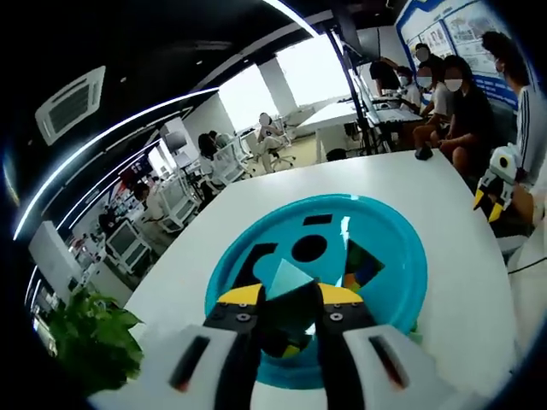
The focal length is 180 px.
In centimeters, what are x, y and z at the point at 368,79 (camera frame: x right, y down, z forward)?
(194.0, -302.0, 308.5)

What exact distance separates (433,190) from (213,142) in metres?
2.67

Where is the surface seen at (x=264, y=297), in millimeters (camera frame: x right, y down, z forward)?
(-14, 57, 104)

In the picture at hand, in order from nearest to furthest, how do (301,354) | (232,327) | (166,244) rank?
(232,327)
(301,354)
(166,244)

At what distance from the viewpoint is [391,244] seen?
127 millimetres

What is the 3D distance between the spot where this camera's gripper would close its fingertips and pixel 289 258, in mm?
40

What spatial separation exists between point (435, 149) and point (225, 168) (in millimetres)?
2411

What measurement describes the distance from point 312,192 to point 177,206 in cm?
205.1

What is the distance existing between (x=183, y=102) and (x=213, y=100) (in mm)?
992

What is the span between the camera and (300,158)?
11.006ft

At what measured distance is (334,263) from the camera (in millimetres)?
139

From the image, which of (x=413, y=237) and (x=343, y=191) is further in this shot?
(x=343, y=191)

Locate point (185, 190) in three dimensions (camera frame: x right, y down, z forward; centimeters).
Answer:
(-139.1, -24.3, 221.1)

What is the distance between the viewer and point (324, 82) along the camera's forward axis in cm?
361.5

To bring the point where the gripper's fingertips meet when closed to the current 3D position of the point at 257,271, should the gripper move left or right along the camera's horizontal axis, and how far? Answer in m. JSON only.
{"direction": "left", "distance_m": 0.025}

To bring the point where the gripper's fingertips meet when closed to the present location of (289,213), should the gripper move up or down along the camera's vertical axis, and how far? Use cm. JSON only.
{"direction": "up", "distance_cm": 4.3}

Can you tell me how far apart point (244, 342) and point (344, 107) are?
296.3cm

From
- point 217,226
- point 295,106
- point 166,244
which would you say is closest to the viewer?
point 217,226

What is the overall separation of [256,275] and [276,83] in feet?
16.62

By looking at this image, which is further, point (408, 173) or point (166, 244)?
point (166, 244)

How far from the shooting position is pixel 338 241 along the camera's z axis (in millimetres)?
158

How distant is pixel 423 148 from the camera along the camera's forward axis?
1.719 feet

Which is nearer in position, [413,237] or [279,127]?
[413,237]

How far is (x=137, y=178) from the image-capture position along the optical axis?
220.6 centimetres

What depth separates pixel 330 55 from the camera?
3080 millimetres

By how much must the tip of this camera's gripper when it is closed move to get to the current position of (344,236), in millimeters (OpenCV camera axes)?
(56, -24, 35)

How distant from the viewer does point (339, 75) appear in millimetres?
3346
